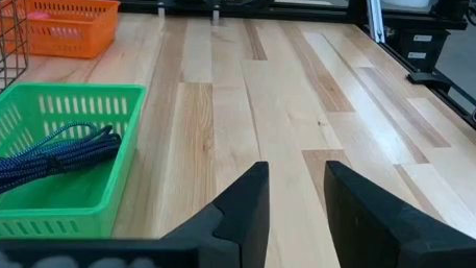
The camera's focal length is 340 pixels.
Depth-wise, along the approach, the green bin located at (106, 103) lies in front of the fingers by 0.197m.
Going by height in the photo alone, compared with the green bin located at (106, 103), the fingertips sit lower.
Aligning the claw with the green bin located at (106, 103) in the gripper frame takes 0.161m to the left and 0.038m down.
